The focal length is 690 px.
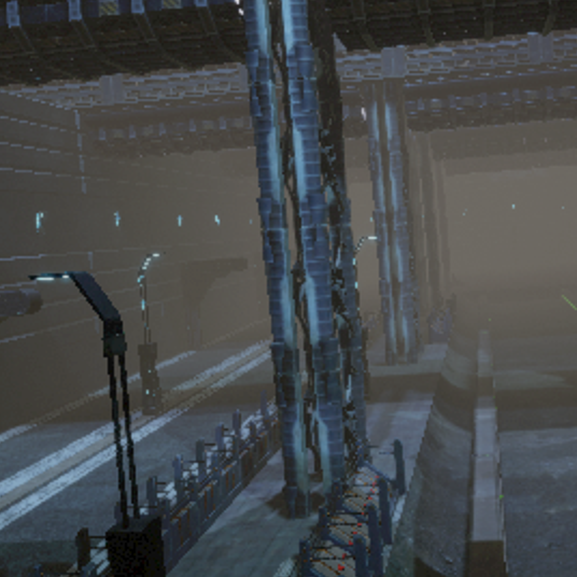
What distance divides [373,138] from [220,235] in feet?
64.6

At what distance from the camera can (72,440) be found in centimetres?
2414

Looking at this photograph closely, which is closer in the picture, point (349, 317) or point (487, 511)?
point (487, 511)

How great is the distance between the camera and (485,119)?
27714mm

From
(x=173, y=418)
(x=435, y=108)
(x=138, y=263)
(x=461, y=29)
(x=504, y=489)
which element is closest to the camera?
(x=461, y=29)

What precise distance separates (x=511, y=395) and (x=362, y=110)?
13240mm

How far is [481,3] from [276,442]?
12.7 m

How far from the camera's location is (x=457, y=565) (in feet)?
45.5

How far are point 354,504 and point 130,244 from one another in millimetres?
24341

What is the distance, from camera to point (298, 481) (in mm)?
14835

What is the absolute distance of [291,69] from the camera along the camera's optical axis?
14.0 metres

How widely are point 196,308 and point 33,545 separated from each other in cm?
2462

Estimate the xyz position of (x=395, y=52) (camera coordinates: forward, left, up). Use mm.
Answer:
(27371, -4441, 9687)

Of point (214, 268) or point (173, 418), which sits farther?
point (214, 268)

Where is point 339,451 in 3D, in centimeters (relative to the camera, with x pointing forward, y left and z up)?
(1459, -117, -333)

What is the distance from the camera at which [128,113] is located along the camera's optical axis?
31.2m

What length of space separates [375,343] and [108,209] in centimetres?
1424

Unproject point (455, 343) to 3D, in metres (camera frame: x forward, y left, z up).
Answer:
(35.31, -8.87, -2.85)

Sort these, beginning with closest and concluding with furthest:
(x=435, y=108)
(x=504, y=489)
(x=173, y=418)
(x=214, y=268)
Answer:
(x=504, y=489) → (x=173, y=418) → (x=435, y=108) → (x=214, y=268)

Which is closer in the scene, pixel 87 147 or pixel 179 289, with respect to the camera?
pixel 87 147

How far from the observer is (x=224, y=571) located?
13202 millimetres

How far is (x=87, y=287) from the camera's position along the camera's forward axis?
9.09 metres

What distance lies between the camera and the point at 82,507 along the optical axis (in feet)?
58.3
